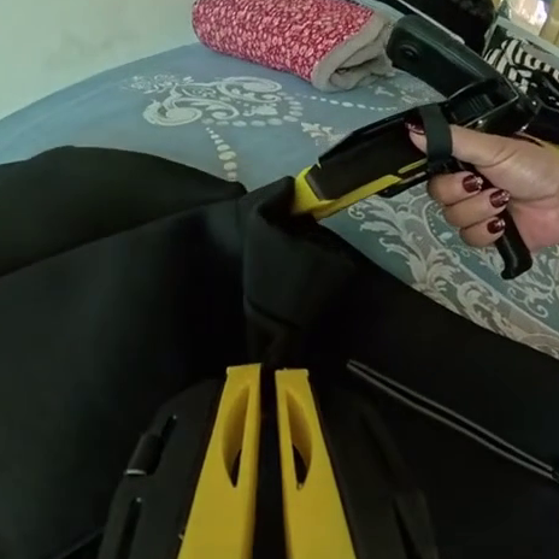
Question: Along the camera's viewing axis, how much farther is point <318, 119> than point <340, 553>? (Unit: centimetres)
Answer: The offset in depth of point <318, 119> relative to point <340, 553> is 50.7 centimeters.

Question: Given 120 centimeters, is point <152, 122> nearer the camera than that?
Answer: yes

Question: Is point <384, 402> more in the foreground than point <371, 207>?
Answer: yes

Question: Which is farther out, point <481, 510> or point <222, 145>?
Answer: Comparing point <222, 145> and point <481, 510>, the more distant object is point <222, 145>.

Question: Give an estimate of the distance between point <340, 553> and point <152, 122>. (Unit: centimetres)
Answer: The estimated distance from point <152, 122> to point <340, 553> is 60.9 centimeters.

